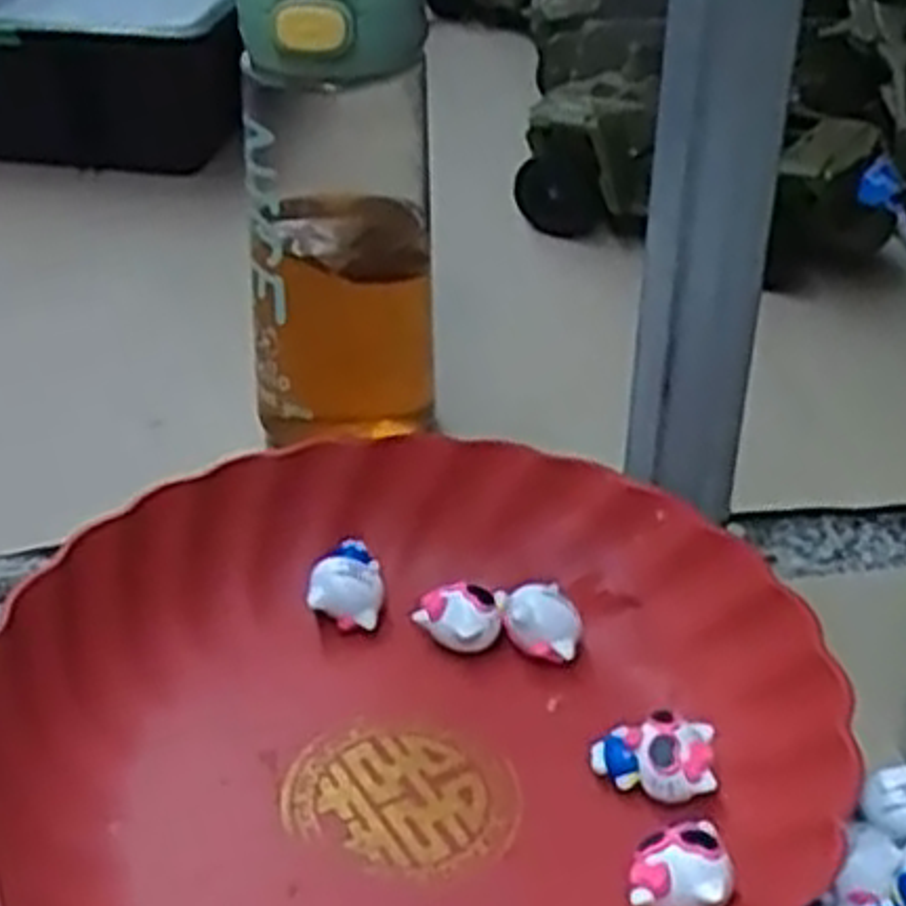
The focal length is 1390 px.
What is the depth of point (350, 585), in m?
0.477
